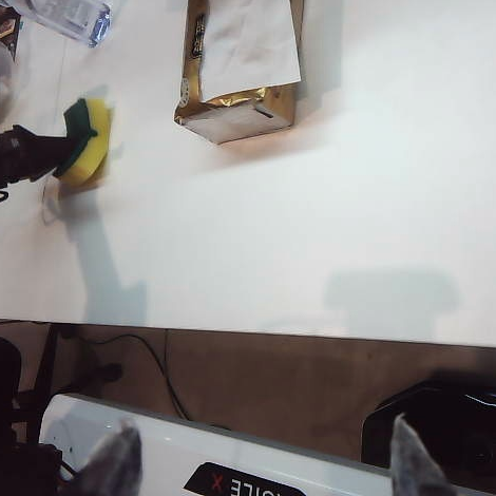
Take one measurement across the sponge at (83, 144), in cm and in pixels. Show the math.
Physical span ≈ 10.9 cm
Edges: (76, 185), (92, 99)
Span in the image = √((92 - 76)² + (185 - 99)²) = 87 px
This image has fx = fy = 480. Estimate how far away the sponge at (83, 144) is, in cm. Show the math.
Depth = focal length × physical span / span in the image = 480 × 10.9 / 87 = 60.1 cm
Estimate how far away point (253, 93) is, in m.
0.376
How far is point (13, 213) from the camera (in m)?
0.737
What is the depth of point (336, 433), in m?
1.154
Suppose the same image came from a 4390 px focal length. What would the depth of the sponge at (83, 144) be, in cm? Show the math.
Depth = focal length × physical span / span in the image = 4390 × 10.9 / 87 = 550.0 cm
